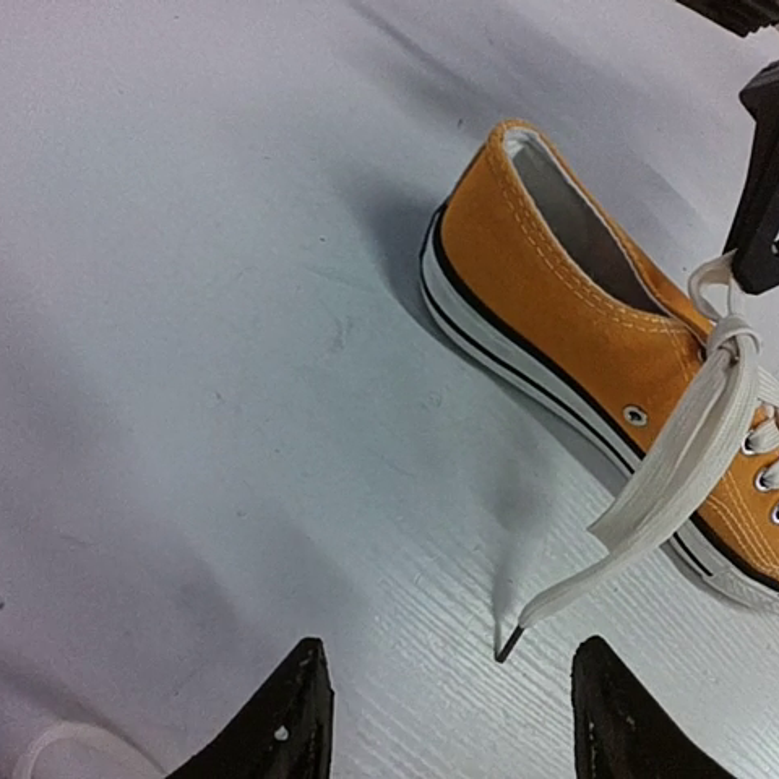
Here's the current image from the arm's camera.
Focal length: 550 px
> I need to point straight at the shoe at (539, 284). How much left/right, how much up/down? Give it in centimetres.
2.4 cm to the right; 4.1 cm up
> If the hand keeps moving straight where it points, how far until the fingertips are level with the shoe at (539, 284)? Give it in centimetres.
~10.1 cm
